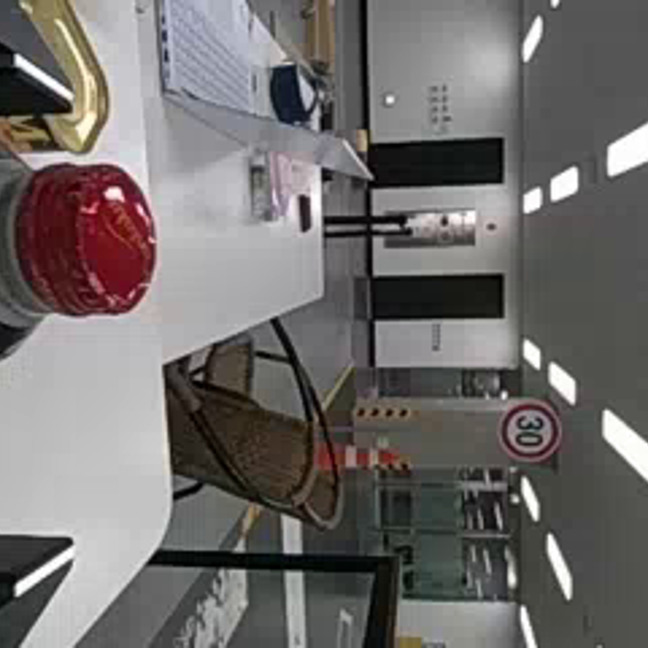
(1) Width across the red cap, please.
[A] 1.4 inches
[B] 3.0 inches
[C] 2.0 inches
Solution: A
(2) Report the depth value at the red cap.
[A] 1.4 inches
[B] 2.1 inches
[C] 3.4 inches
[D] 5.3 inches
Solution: D
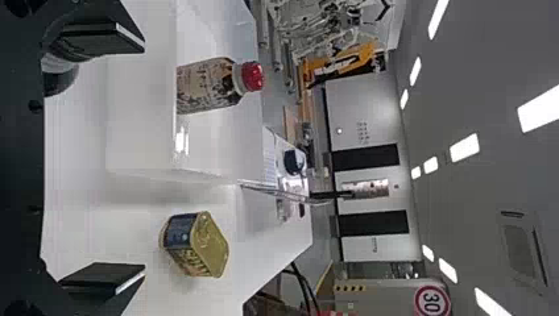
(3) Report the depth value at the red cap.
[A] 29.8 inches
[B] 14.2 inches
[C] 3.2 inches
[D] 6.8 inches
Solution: B
